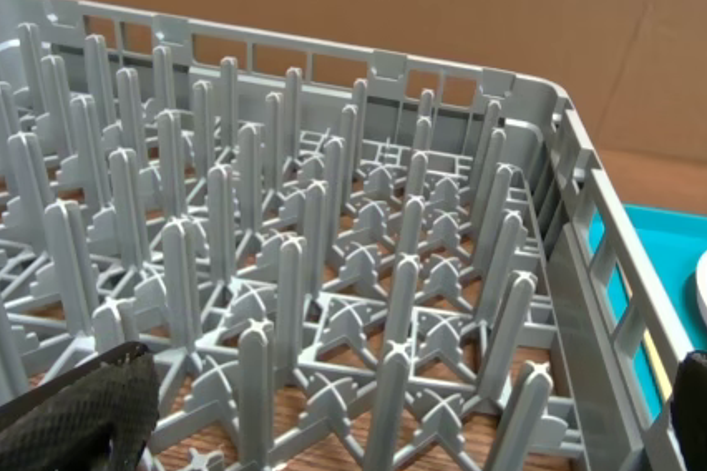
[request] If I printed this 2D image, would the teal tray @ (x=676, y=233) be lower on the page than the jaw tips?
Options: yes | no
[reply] no
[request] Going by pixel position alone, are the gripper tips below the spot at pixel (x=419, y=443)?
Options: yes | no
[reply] no
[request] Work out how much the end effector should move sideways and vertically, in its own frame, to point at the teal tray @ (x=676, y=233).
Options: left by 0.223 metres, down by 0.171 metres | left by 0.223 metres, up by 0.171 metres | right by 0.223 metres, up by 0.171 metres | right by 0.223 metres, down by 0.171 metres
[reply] right by 0.223 metres, down by 0.171 metres
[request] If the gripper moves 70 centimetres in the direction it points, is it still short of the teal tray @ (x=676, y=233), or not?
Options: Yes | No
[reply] No
